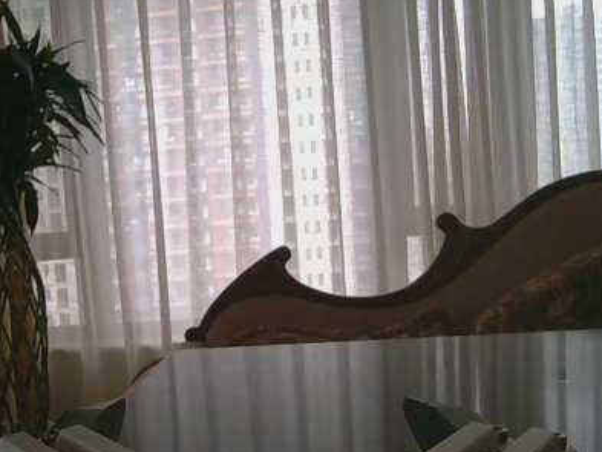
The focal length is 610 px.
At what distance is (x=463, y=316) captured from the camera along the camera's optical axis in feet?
6.143

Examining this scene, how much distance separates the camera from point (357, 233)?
2.641 meters

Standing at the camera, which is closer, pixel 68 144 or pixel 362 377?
pixel 362 377

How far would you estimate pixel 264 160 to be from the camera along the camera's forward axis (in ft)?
8.615

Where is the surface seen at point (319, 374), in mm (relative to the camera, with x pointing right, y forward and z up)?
(18, 601, -149)

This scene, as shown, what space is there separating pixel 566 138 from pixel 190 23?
166.6cm

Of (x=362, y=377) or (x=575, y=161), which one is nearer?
(x=362, y=377)

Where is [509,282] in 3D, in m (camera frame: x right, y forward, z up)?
(0.658, 1.990, -0.184)

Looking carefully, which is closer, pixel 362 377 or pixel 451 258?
pixel 362 377

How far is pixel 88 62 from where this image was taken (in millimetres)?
2606

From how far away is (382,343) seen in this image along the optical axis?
736 mm

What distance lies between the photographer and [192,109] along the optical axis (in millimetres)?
2615

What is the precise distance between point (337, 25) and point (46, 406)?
1.910 meters

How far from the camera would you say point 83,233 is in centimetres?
261.7

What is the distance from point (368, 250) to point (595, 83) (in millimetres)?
1170

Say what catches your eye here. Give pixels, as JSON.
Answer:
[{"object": "tabletop", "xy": [432, 386]}]

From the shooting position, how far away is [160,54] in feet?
8.574

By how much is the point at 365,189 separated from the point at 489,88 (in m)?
0.671
